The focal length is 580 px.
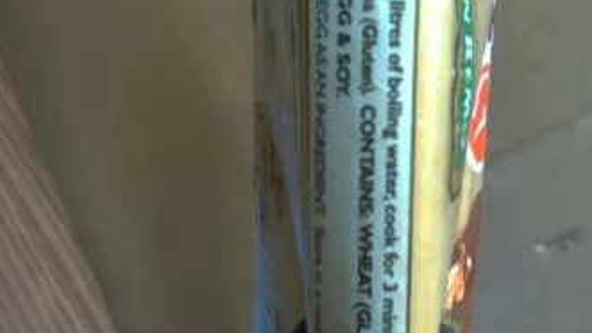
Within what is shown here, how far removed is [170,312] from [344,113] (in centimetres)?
29.4

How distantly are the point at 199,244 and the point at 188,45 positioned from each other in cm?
11.0

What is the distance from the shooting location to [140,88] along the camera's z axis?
0.34 m

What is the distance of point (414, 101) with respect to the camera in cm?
6.1

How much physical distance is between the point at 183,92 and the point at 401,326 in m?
0.28

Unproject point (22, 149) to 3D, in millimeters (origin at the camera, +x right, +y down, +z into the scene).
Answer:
(-152, -10, 348)

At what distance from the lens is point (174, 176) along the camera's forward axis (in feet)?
1.09

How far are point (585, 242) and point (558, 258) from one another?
1.4 cm

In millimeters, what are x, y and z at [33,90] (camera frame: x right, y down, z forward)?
(-158, -47, 374)

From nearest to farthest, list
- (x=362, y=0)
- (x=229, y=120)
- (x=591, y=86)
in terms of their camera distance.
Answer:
(x=362, y=0) → (x=591, y=86) → (x=229, y=120)

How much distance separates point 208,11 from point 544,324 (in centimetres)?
23.5

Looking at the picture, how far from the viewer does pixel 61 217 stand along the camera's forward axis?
34.4 cm

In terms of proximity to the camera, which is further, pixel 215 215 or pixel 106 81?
pixel 106 81

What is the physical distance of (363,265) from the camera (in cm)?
6.4

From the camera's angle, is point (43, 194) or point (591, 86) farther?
point (43, 194)

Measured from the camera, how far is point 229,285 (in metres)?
0.32

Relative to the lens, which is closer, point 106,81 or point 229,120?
point 229,120

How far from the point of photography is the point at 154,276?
13.31 inches

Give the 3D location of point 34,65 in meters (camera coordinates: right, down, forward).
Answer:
(-0.159, -0.063, 0.378)

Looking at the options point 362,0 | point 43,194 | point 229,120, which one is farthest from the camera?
point 43,194

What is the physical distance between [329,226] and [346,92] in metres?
0.01

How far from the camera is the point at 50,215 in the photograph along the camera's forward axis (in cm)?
33.9

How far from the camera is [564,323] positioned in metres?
0.24
